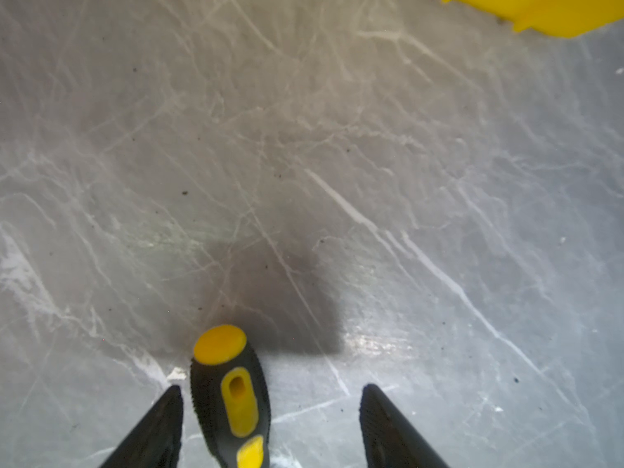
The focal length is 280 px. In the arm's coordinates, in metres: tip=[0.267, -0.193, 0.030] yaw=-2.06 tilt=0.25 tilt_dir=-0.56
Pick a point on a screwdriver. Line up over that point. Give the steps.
Screwdriver: at (227, 377)
Where the gripper would land: (273, 364)
Offset right in the image ≈ -0.015 m
Offset up in the image ≈ 0.011 m, after correcting for the viewing angle (in raw pixels, the point is below the landing spot)
Image right, in the arm's axes = (cos(yaw), sin(yaw)) = (cos(-2.06), sin(-2.06)) = (-0.470, -0.883)
Image up, in the arm's axes = (-sin(yaw), cos(yaw)) = (0.883, -0.470)
Move = offset right × image right + offset up × image up = -0.015 × (-0.470, -0.883) + 0.011 × (0.883, -0.470) = (0.017, 0.008) m
Goal = tip + move = (0.267, -0.193) + (0.017, 0.008) = (0.284, -0.185) m
Distance to move = √(0.017² + 0.008²) = 0.019 m
Lined up before moving (within 0.02 m)? 0.019 < 0.02, so yes
